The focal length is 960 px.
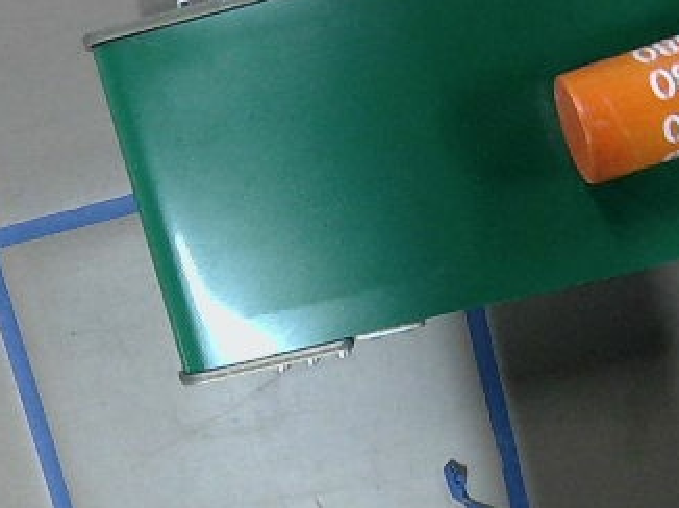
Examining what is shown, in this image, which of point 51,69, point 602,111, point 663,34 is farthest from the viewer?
point 51,69

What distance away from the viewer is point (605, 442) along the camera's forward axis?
501 mm

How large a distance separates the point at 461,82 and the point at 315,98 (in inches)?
2.47

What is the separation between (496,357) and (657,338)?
8.4 centimetres

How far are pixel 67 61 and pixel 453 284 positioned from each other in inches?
8.99

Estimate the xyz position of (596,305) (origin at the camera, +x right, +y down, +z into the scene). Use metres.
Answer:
(0.133, 0.026, 0.492)

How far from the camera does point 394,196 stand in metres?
0.42

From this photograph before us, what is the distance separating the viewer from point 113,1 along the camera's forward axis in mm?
489

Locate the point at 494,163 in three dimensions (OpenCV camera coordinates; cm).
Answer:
(6.7, -3.9, 41.4)

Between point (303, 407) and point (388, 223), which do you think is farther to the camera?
point (303, 407)

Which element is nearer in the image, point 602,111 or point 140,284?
point 602,111

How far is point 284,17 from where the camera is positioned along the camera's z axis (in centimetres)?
41.2

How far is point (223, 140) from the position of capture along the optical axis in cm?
42.2

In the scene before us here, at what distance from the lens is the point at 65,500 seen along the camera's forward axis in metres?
0.52

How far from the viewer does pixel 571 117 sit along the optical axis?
0.38 metres

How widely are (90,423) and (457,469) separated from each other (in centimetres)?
19.6

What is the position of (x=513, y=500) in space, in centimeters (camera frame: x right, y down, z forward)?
(9.3, 13.2, 50.8)

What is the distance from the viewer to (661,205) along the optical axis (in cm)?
41.2

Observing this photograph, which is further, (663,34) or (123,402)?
(123,402)

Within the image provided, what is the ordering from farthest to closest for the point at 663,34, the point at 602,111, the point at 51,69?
the point at 51,69 → the point at 663,34 → the point at 602,111

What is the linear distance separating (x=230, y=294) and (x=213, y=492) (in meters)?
0.14

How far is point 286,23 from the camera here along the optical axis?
413 mm

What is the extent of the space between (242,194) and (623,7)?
18.1 cm
